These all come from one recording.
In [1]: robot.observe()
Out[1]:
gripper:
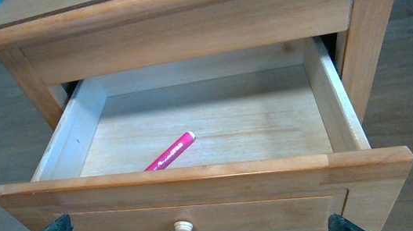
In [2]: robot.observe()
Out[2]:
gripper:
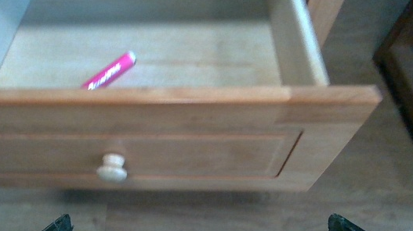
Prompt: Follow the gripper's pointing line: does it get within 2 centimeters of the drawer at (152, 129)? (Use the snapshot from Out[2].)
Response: no

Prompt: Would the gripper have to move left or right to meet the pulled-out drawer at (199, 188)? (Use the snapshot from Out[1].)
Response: It's right for the pulled-out drawer at (199, 188).

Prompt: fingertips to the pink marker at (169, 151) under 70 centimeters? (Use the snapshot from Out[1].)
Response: yes

